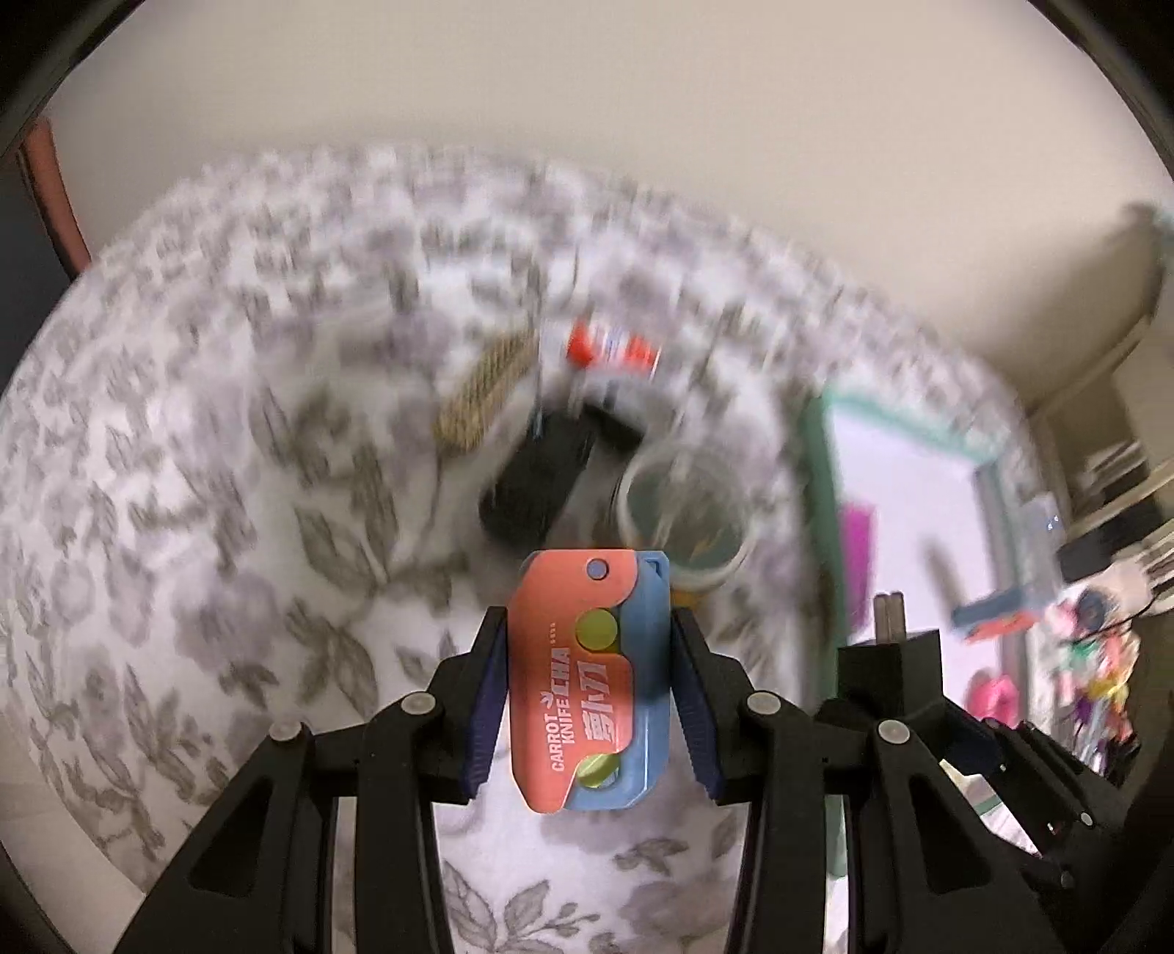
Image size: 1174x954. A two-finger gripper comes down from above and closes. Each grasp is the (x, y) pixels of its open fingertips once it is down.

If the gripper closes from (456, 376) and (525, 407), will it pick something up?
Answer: Yes

